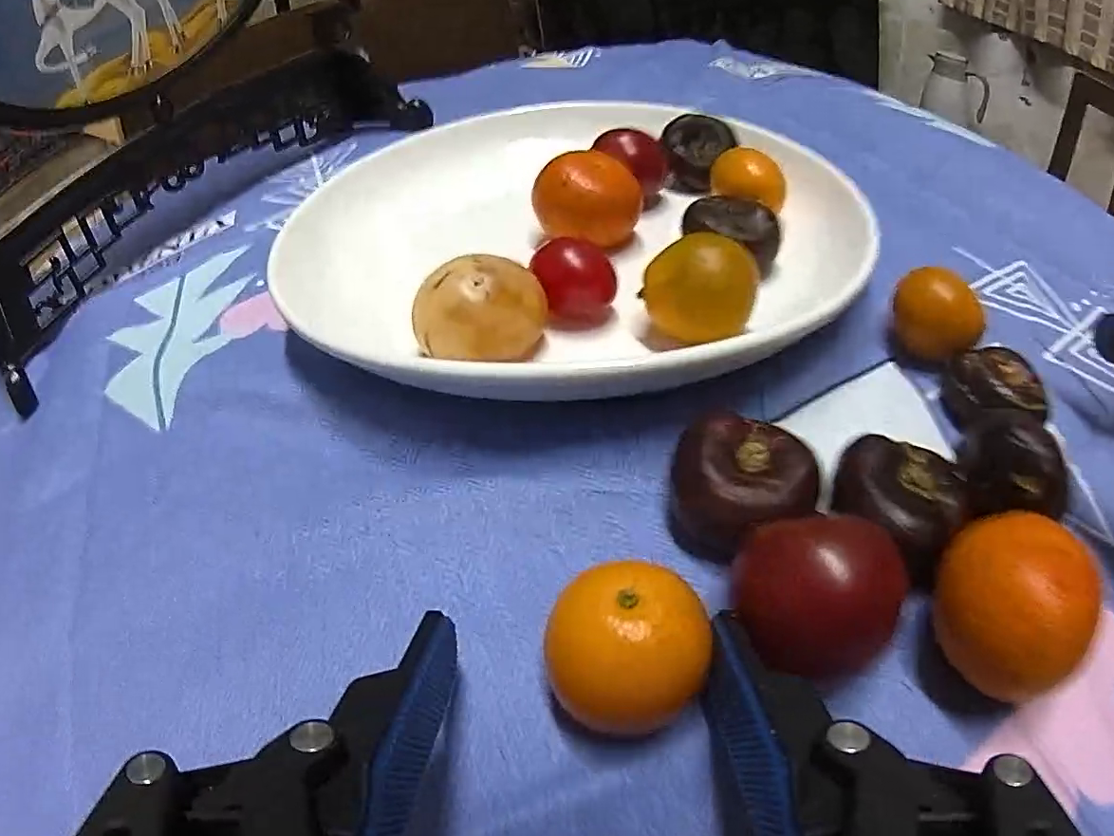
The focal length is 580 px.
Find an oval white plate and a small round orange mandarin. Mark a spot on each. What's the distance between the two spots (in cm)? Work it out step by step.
Oval white plate: pixel (361, 302), depth ≈ 21.9 cm
Small round orange mandarin: pixel (628, 659), depth ≈ 10.2 cm
Difference across the image ≈ 14.4 cm
Depth difference = 21.9 − 10.2 = 11.7 cm
Straight-line distance = √(difference across the image² + depth difference²) = √(14.4² + 11.7²) = 18.6 cm
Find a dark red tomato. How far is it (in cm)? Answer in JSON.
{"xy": [821, 592], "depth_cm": 10.3}
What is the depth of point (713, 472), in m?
0.142
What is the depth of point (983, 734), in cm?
10.8
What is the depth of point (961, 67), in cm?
90.3
